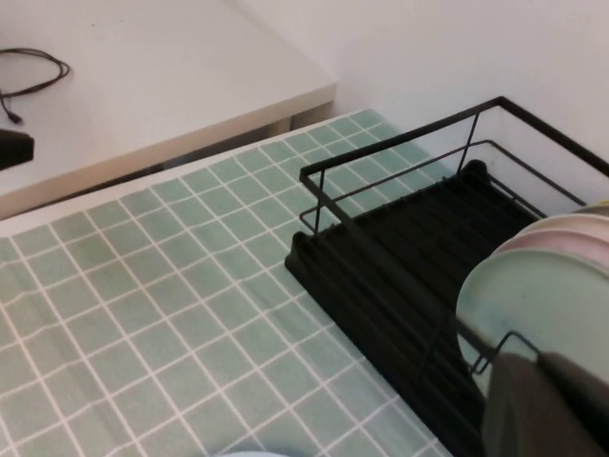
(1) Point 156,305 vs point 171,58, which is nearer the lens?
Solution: Point 156,305.
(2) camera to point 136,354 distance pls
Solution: 513 mm.
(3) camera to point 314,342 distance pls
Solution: 539 mm.
